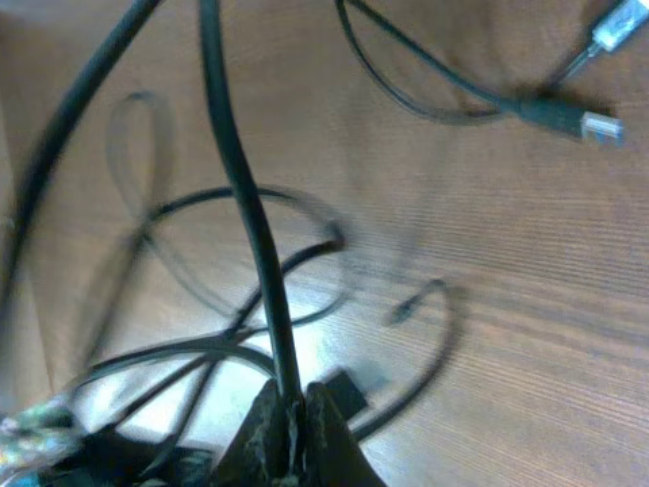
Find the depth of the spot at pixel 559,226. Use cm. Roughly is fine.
20 cm

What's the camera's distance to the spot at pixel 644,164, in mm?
177 mm

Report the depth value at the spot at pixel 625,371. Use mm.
193 mm

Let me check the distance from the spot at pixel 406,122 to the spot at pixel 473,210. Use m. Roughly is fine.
0.06 m

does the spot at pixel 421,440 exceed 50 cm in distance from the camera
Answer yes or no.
no

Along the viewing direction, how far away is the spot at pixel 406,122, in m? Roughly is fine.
0.24 m

